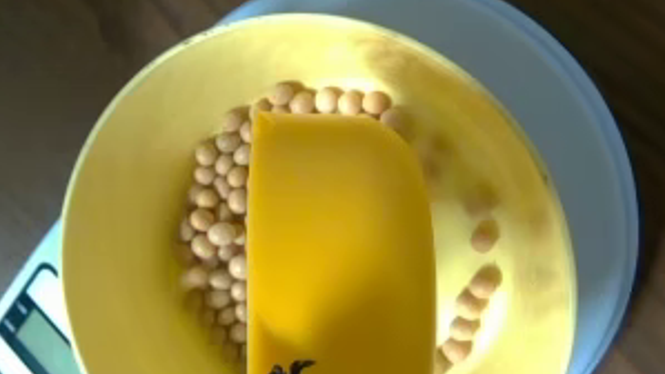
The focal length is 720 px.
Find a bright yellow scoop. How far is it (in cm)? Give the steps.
Location: (341, 219)
Edges: (250, 283), (434, 283)
Size in the image = 434 - 250 = 184 px
True size: about 3.2 cm
Depth = focal length * true size / size in the image = 720 * 3.2 / 184 = 12.5 cm
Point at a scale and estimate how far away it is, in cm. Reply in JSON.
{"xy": [414, 3], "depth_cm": 19.0}
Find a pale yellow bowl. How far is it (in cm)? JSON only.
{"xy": [154, 363], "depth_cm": 19.5}
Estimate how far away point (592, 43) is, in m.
0.21
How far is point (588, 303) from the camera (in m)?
0.18
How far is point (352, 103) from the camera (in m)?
0.19
